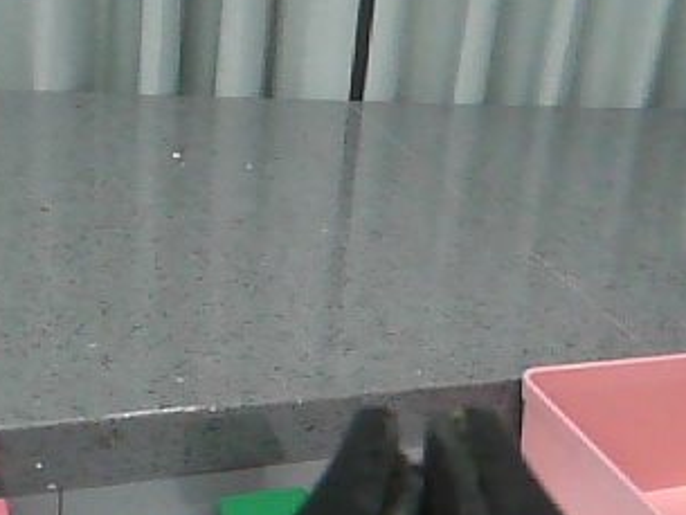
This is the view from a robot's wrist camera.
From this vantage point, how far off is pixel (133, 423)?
Roughly 0.584 m.
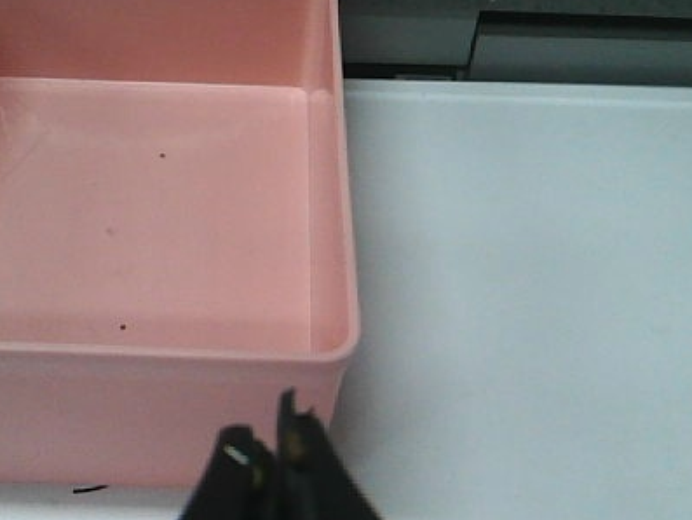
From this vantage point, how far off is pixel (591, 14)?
Roughly 0.584 m.
